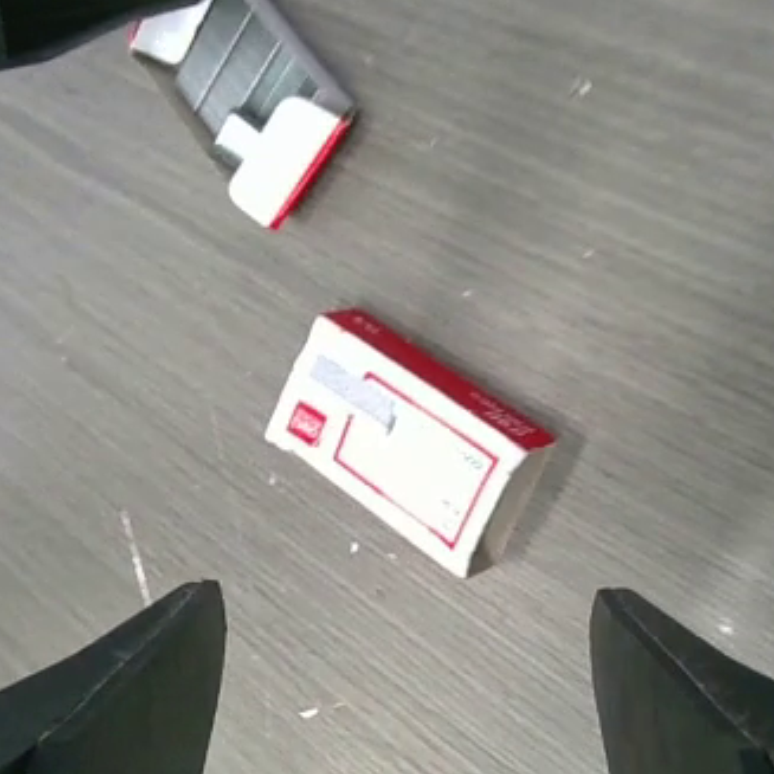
The width across the red-and-white cardboard box at (443,460) works out to 0.04 m.
